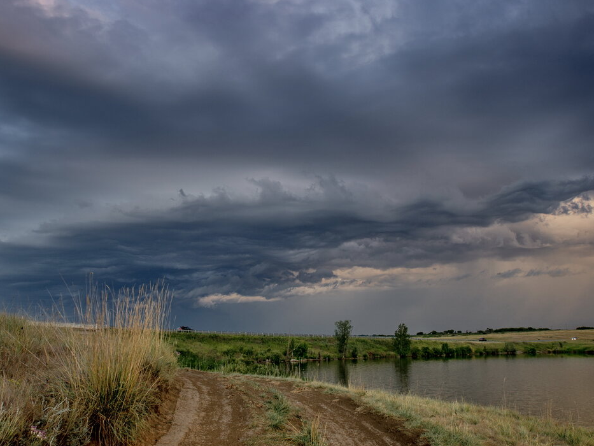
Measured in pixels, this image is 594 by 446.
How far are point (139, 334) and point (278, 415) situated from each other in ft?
12.6

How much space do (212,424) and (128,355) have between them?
2.71 m

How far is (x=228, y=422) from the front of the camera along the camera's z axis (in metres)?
9.32

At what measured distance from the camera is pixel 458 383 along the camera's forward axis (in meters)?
35.0

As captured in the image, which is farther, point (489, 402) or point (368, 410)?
point (489, 402)

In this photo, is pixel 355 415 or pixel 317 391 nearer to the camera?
pixel 355 415

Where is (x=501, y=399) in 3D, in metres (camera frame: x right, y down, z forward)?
(13.34, 11.52, 26.25)

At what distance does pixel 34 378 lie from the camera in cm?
762

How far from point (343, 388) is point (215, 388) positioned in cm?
576

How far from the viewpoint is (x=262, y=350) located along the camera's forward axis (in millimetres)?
63589

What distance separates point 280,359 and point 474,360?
32077 mm

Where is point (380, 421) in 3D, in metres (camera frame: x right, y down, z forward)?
(2.36, 5.60, 11.44)

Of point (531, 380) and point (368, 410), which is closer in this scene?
point (368, 410)

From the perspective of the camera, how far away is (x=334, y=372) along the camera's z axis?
154 ft

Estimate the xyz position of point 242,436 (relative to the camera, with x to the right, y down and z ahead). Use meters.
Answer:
(-1.11, 4.37, 8.37)

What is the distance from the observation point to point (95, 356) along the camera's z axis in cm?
730

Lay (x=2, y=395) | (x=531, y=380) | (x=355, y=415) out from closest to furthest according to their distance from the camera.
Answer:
(x=2, y=395) → (x=355, y=415) → (x=531, y=380)

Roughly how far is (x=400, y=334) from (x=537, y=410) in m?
55.4

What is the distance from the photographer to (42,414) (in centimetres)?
606

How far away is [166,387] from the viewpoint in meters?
9.71

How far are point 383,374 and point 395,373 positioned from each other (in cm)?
199

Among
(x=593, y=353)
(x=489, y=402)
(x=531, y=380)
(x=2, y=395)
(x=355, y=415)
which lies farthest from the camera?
(x=593, y=353)

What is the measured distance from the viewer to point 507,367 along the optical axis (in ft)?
165
